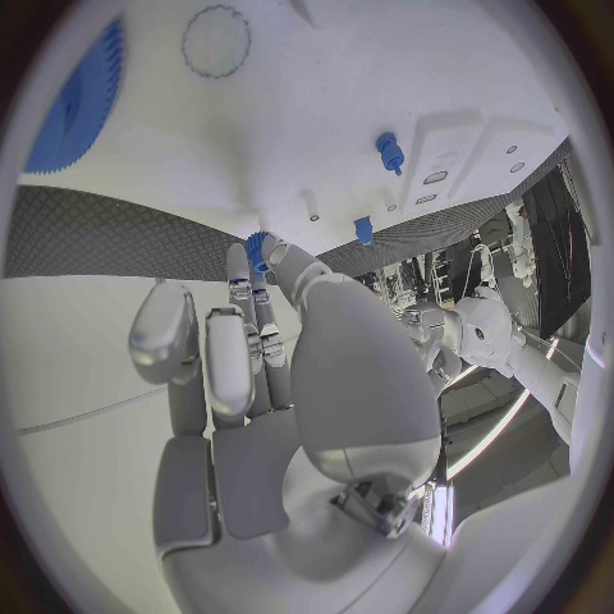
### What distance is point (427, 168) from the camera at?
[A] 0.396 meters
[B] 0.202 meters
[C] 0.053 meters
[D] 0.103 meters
D

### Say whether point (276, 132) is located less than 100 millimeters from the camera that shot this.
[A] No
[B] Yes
B

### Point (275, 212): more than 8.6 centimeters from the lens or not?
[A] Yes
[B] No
A

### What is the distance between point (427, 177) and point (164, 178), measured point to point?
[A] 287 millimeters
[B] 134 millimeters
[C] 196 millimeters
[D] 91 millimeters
C

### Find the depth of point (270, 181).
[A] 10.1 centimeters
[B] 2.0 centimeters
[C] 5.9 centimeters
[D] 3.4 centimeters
A

